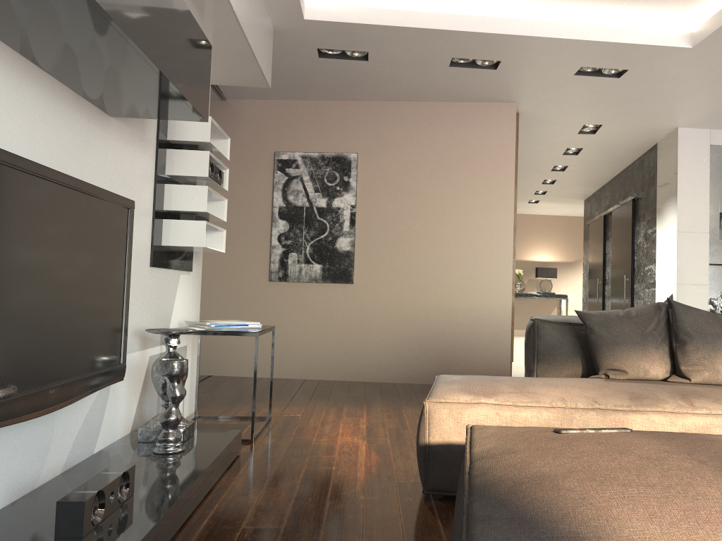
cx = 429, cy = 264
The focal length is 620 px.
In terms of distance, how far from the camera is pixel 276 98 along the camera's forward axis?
18.3 feet

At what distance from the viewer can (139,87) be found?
2.12 metres

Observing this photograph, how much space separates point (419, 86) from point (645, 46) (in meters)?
1.82

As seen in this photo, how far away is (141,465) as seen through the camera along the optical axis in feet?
7.59

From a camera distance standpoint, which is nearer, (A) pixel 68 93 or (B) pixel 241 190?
(A) pixel 68 93

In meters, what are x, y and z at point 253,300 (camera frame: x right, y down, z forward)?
(-1.57, 0.32, 5.54)

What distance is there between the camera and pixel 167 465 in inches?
91.6

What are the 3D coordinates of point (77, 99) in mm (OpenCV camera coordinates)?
(-1255, -588, 2213)

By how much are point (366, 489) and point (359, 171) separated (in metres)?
3.56

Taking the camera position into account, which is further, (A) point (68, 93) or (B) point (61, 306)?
(A) point (68, 93)

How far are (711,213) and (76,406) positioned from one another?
568 centimetres

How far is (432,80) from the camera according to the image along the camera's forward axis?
498 cm

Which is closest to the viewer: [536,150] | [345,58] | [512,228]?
[345,58]

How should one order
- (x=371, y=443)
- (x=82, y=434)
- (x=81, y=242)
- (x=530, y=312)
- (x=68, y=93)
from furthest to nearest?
(x=530, y=312), (x=371, y=443), (x=82, y=434), (x=68, y=93), (x=81, y=242)

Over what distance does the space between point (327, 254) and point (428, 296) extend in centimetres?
96

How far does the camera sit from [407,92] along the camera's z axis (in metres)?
5.30

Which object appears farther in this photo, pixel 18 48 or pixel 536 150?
pixel 536 150

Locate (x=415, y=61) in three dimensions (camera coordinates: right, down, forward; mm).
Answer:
(-99, -1501, 4588)

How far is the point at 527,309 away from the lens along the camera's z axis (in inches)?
499

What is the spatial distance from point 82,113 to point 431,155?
352 cm

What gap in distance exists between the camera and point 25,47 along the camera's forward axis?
179 cm

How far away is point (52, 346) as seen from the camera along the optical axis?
1.83m

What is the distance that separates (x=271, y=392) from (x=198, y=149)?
1.49 m
